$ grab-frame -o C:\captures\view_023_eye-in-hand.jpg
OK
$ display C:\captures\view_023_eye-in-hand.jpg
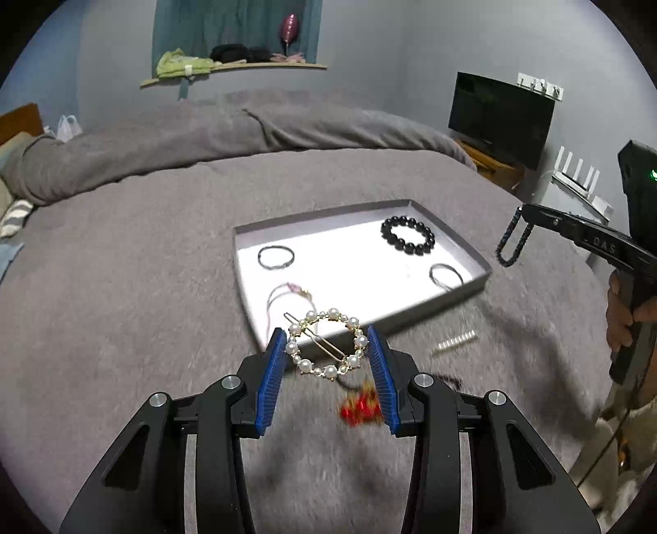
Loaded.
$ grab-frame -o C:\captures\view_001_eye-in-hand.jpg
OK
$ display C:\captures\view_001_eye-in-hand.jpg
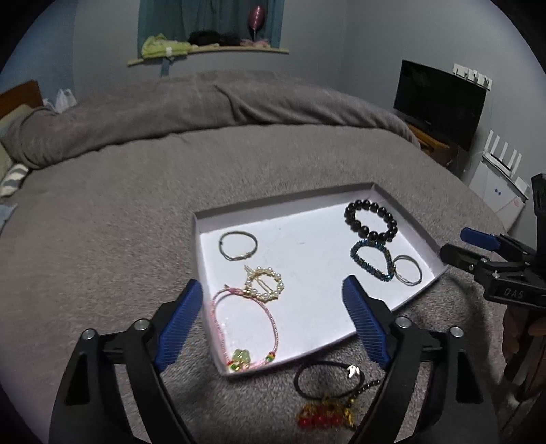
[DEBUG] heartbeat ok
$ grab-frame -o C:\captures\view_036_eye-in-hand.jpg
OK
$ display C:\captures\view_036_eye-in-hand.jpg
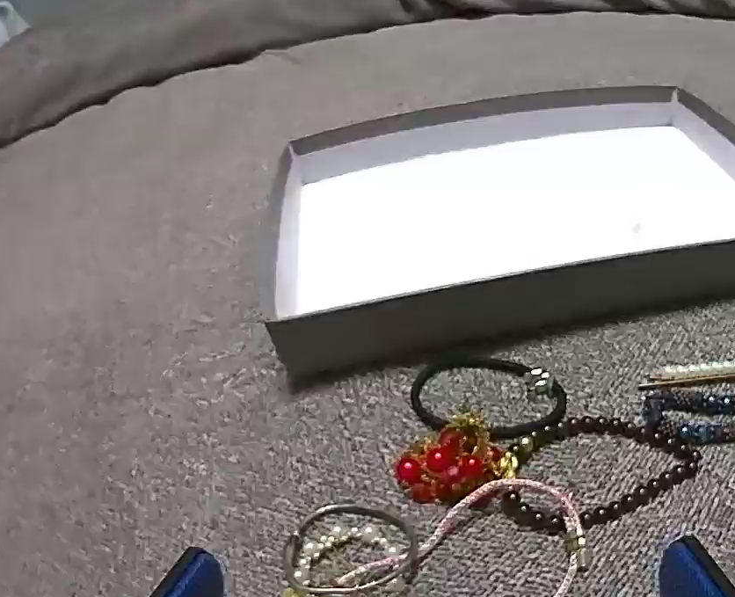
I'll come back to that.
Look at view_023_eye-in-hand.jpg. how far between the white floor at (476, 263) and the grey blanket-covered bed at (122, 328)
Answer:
0.458m
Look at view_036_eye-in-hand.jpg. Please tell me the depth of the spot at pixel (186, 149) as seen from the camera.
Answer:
0.502m
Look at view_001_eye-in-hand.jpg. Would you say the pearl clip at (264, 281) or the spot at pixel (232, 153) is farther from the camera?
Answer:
the spot at pixel (232, 153)
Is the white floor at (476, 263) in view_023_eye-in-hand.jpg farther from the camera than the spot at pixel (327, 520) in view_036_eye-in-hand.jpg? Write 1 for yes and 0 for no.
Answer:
1
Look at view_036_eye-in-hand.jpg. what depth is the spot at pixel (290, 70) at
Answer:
0.618m
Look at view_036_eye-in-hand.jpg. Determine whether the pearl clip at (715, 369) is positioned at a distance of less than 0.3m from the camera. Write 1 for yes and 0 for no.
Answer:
1
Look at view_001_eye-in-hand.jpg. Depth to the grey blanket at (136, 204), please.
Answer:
0.305m
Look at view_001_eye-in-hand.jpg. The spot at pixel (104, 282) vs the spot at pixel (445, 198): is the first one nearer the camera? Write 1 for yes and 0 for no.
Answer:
1
